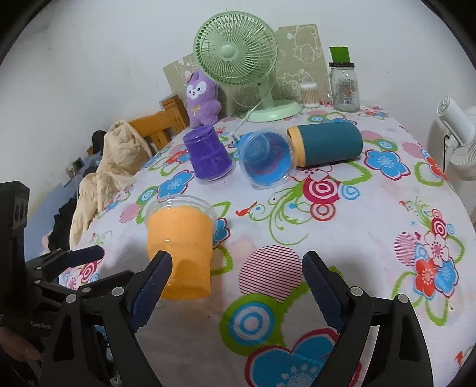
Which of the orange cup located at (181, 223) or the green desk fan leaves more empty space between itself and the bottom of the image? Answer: The green desk fan.
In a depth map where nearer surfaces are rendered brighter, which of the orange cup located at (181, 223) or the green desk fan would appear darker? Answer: The green desk fan.
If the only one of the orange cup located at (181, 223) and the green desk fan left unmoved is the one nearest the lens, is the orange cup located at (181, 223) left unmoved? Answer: Yes.
